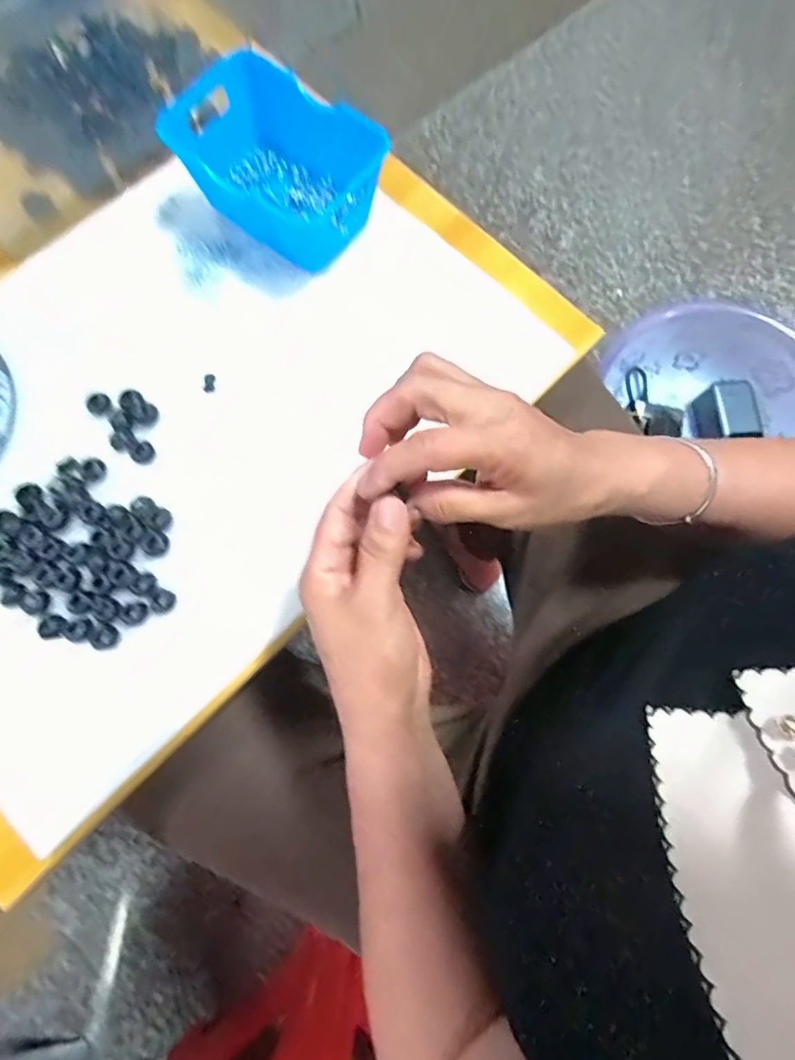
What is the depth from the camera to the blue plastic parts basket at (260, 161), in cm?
40.6
